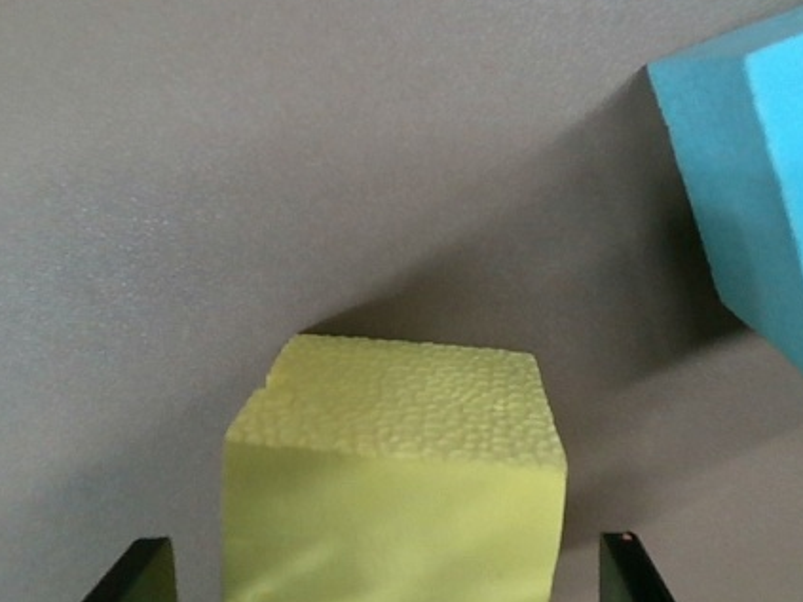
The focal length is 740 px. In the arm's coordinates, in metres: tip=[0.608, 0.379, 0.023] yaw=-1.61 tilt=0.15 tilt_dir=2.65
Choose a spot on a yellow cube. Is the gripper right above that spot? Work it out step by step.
Yellow cube: at (392, 551)
Spot straight below the gripper: (388, 545)
Gap right in the picture ≈ 0.005 m
Gap up in the picture ≈ 0.022 m
Picture right, in the arm's axes = (cos(yaw), sin(yaw)) = (cos(-1.61), sin(-1.61)) = (-0.039, -0.999)
Picture up, in the arm's axes = (-sin(yaw), cos(yaw)) = (0.999, -0.039)
Move = gap right · picture right + gap up · picture up = 0.005 · (-0.039, -0.999) + 0.022 · (0.999, -0.039) = (0.022, -0.006) m
New position = tip + move = (0.608, 0.379) + (0.022, -0.006) = (0.630, 0.373) m
Length of the move = √(0.022² + (-0.006)²) = 0.023 m
Lined up (within 0.02 m)? 0.023 ≥ 0.02, so no
